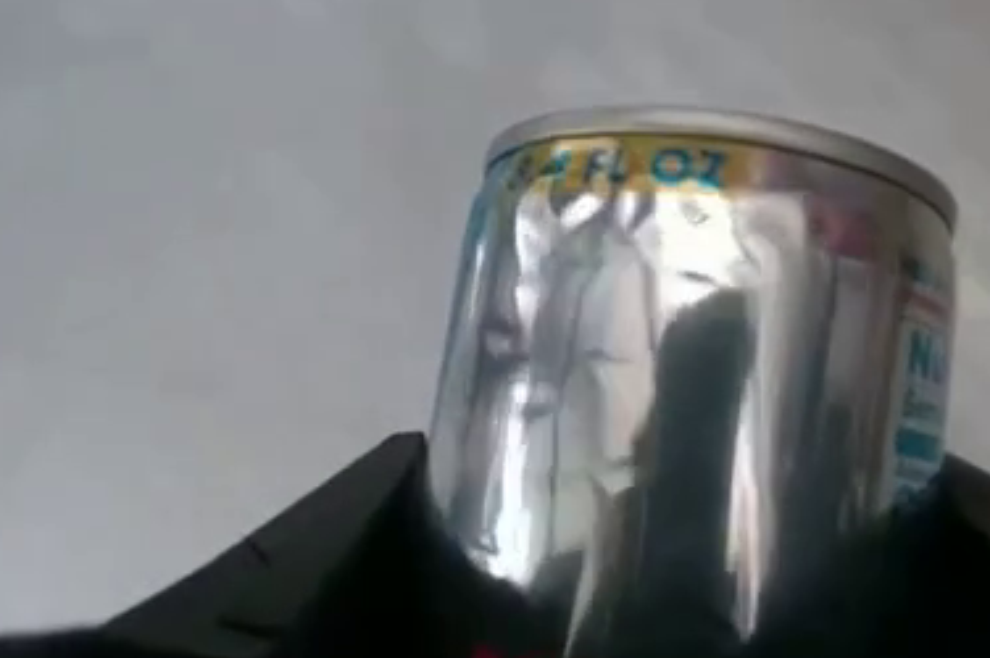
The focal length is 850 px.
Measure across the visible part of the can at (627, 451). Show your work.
True size: about 4.6 cm
Endpoints: (434, 434), (927, 479)
Size in pixels = sqrt((927 - 434)^2 + (479 - 434)^2) = 495 px
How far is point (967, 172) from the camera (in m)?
0.127
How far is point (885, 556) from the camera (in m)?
0.073
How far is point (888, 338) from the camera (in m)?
0.073
